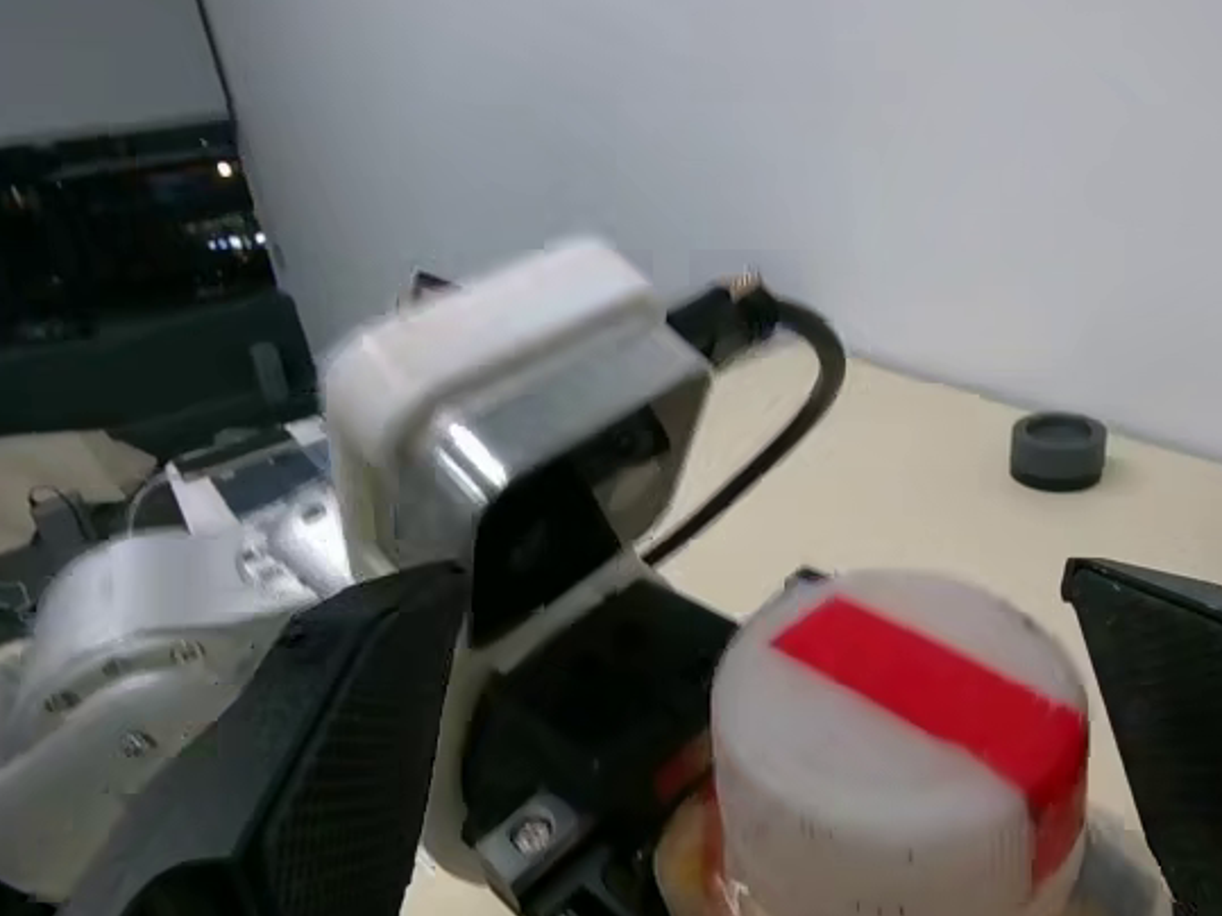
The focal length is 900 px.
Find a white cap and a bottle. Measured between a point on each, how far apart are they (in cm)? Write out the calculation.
White cap: pixel (903, 717), depth ≈ 8.8 cm
Bottle: pixel (894, 853), depth ≈ 8.1 cm
Difference in the image plane ≈ 1.1 cm
Depth difference = 8.8 − 8.1 = 0.7 cm
Straight-line distance = √(difference in the image plane² + depth difference²) = √(1.1² + 0.7²) = 1.3 cm
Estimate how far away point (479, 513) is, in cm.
10.5
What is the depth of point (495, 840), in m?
0.130
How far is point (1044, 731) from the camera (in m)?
0.086
